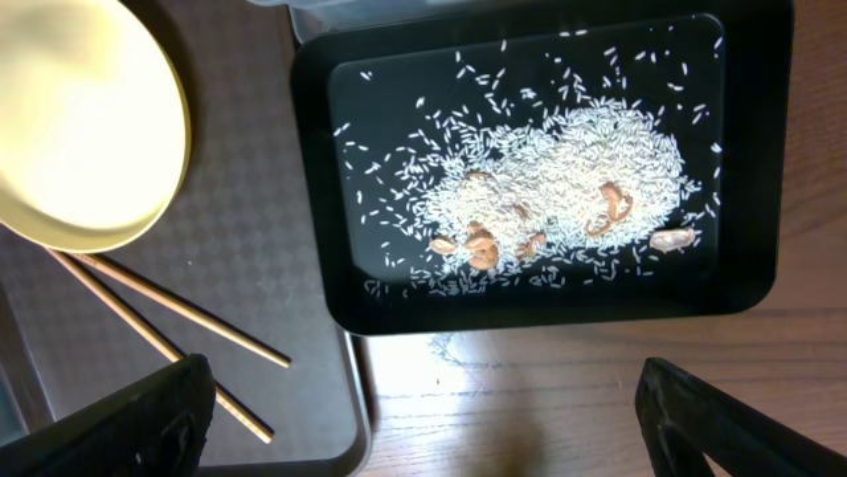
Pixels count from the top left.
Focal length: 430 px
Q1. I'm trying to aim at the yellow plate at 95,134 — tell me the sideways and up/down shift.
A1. 24 centimeters to the left, then 1 centimeter up

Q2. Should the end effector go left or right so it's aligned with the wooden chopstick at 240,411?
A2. left

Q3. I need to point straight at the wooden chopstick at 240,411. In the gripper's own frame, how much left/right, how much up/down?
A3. 15 centimeters to the left and 20 centimeters down

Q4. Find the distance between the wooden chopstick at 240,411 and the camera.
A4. 35 centimeters

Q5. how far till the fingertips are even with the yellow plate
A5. 24 centimeters

